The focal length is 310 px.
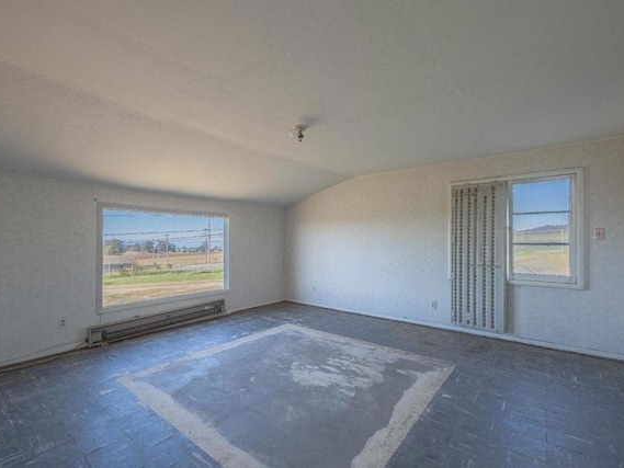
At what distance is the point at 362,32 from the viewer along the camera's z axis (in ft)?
5.77

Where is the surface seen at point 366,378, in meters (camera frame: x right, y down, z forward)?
(0.53, 1.42, 3.05)

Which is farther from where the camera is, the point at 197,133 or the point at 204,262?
the point at 204,262

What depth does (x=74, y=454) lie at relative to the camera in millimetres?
1924

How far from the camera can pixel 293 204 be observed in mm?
6696

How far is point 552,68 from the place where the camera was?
2157mm

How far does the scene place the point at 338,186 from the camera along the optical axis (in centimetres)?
597

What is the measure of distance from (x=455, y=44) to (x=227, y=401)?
3.08 meters

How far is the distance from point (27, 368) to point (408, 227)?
518 centimetres

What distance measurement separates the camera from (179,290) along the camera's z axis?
5.18m

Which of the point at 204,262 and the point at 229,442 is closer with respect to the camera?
the point at 229,442

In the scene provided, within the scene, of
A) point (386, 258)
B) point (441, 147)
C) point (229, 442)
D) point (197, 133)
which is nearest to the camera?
point (229, 442)

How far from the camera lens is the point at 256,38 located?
179 centimetres

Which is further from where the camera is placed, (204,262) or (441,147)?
(204,262)

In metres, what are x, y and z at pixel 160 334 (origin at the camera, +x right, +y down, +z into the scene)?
(-2.18, 1.45, 4.37)

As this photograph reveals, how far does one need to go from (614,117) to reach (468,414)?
10.1 feet

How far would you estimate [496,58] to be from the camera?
203 centimetres

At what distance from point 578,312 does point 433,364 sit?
195 cm

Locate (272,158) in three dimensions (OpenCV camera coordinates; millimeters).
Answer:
(-559, -1054, 4299)

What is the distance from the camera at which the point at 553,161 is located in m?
3.94

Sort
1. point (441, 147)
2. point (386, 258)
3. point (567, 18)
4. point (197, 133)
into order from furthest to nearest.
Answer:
point (386, 258) > point (441, 147) > point (197, 133) > point (567, 18)

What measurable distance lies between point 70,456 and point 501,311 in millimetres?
4639

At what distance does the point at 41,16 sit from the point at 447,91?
263 cm
